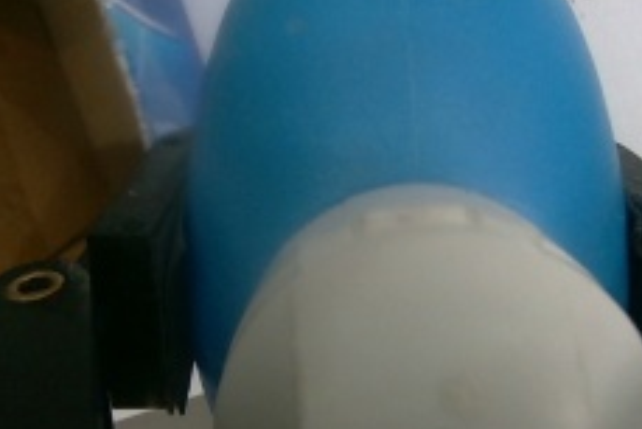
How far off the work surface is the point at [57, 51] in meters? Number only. 0.015
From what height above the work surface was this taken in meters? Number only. 0.426
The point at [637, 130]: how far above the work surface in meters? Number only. 0.000
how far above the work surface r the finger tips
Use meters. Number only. 0.314
